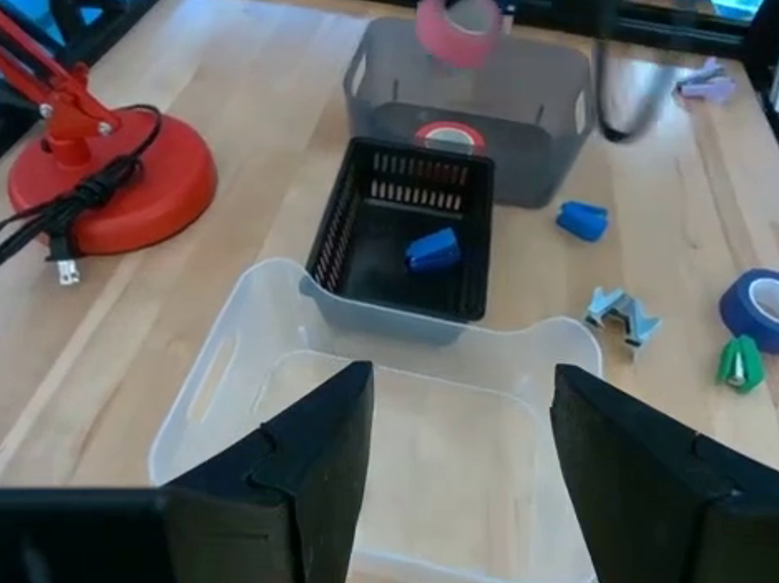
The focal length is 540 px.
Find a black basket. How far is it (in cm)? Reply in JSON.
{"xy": [374, 261], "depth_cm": 41.0}
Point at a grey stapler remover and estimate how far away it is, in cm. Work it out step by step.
Location: (622, 313)
Edge pixels: (591, 299), (653, 331)
Span in pixels = √((653 − 591)² + (331 − 299)²) = 70 px
Actual span ≈ 4.5 cm
Depth = focal length × actual span ÷ span in pixels = 540 × 4.5 ÷ 70 = 34.7 cm
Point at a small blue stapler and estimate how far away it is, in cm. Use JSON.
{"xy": [432, 251], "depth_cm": 39.5}
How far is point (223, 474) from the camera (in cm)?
6.2
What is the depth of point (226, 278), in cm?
39.1
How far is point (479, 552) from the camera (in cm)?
29.1
